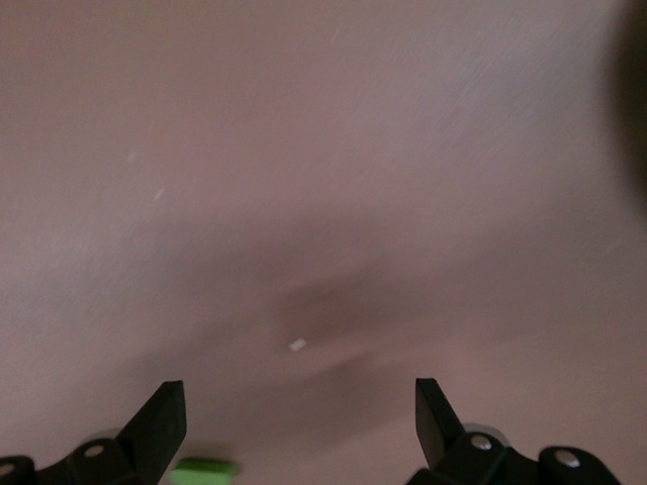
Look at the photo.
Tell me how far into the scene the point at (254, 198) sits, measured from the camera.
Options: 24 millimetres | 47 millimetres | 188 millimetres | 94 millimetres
188 millimetres

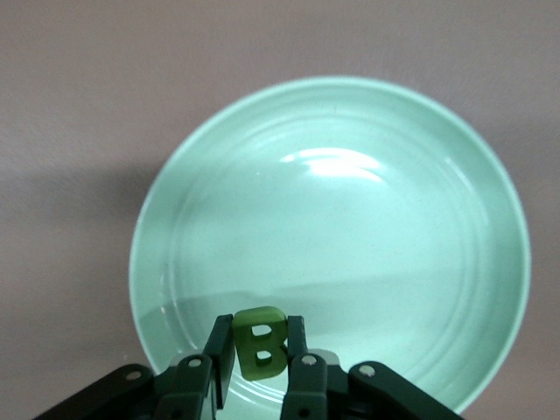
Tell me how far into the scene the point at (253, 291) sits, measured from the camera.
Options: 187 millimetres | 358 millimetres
187 millimetres

